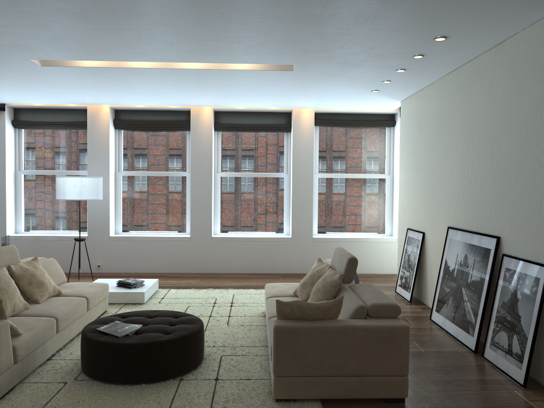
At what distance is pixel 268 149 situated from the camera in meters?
8.93

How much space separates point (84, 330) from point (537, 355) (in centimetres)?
380

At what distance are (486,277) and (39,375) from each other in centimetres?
412

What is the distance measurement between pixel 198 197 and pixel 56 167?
2.78 metres

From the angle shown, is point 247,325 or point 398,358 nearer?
point 398,358

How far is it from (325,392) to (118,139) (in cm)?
681

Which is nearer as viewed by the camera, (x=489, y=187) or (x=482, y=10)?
(x=482, y=10)

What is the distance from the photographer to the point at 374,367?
343 centimetres

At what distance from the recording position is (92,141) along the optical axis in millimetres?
8442

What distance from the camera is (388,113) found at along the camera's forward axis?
8.84 meters

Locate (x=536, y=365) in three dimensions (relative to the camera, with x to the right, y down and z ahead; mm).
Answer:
(2194, 1339, 3911)

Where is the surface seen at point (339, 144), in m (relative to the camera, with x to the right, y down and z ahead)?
(1.29, -1.13, 8.98)

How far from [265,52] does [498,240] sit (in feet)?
9.78

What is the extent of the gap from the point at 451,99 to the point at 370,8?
242 centimetres

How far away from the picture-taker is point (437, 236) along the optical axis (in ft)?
19.9

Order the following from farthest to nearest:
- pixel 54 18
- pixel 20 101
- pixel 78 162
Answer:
pixel 78 162 → pixel 20 101 → pixel 54 18

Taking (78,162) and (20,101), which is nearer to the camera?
(20,101)

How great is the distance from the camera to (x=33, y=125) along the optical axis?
8.59 meters

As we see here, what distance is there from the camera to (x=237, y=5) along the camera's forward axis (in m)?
3.66

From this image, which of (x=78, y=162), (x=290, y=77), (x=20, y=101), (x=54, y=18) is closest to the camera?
(x=54, y=18)

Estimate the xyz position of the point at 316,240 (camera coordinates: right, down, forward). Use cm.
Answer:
(81, 67, 865)

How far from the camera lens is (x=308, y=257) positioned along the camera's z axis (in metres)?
8.66

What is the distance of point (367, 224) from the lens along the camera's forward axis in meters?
9.01
